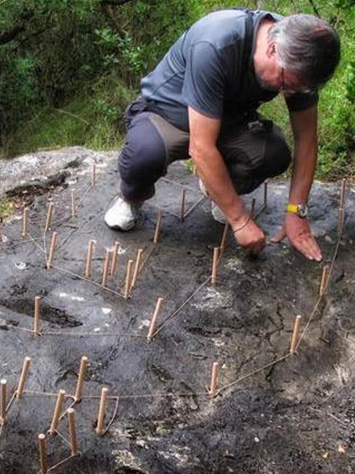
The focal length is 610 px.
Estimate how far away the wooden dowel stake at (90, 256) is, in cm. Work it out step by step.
Opposite edges: (92, 239), (85, 277)
Physical span: about 20.8 cm
Span in pixels = sqrt((92 - 85)^2 + (277 - 239)^2) = 39 px
Distance = focal length * physical span / span in pixels = 610 * 20.8 / 39 = 325.3 cm
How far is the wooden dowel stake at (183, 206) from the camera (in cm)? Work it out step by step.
Opposite edges: (184, 188), (181, 221)
Physical span: about 20.4 cm
Span in pixels = sqrt((184 - 181)^2 + (221 - 188)^2) = 33 px
Distance = focal length * physical span / span in pixels = 610 * 20.4 / 33 = 377.1 cm
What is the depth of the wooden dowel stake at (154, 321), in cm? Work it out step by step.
Opposite edges: (160, 297), (149, 340)
Physical span: about 20.3 cm
Span in pixels = sqrt((160 - 149)^2 + (340 - 297)^2) = 44 px
Distance = focal length * physical span / span in pixels = 610 * 20.3 / 44 = 281.4 cm
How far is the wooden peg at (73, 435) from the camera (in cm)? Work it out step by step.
Opposite edges: (70, 408), (74, 456)
Physical span: about 17.0 cm
Span in pixels = sqrt((74 - 70)^2 + (456 - 408)^2) = 48 px
Distance = focal length * physical span / span in pixels = 610 * 17.0 / 48 = 216.0 cm
